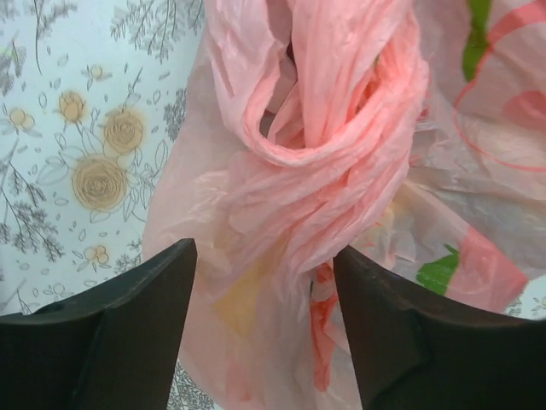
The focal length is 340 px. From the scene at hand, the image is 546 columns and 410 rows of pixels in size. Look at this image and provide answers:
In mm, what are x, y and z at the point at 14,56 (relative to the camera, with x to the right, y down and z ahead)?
(-171, -103, 225)

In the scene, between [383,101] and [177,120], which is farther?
[177,120]

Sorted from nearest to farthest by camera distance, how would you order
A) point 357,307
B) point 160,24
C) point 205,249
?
1. point 357,307
2. point 205,249
3. point 160,24

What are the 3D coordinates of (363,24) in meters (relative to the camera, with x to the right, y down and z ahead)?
(0.036, -0.068, 0.122)

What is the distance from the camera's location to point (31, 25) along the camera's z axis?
0.223 m

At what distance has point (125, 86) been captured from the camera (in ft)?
0.751

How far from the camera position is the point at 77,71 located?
22.7 centimetres

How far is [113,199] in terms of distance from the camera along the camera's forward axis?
0.238 m

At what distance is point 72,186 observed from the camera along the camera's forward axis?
0.236 metres

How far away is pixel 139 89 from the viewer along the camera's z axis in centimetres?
22.9

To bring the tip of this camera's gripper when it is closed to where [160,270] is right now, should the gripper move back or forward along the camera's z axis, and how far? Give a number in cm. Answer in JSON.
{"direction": "back", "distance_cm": 4.4}

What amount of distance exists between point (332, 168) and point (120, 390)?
9.9 centimetres

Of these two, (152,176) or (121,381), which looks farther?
(152,176)

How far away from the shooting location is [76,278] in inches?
9.63

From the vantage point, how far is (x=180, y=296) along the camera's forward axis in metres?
0.126

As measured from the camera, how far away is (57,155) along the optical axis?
0.767 feet

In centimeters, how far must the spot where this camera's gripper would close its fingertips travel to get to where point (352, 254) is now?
4.2

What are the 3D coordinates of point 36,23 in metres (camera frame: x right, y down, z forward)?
(-0.155, -0.124, 0.223)

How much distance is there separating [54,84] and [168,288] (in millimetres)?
197

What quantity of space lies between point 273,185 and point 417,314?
0.264ft

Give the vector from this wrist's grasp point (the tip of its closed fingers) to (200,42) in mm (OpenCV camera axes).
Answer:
(-39, -120, 55)

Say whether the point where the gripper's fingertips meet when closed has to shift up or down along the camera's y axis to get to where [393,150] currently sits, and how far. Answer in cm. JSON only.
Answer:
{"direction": "up", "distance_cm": 4.1}

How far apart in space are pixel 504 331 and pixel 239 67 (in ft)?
0.391

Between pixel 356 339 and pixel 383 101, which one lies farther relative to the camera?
pixel 383 101

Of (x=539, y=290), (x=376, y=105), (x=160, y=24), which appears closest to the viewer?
(x=376, y=105)

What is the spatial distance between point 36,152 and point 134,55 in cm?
9.7

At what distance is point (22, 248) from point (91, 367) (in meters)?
0.229
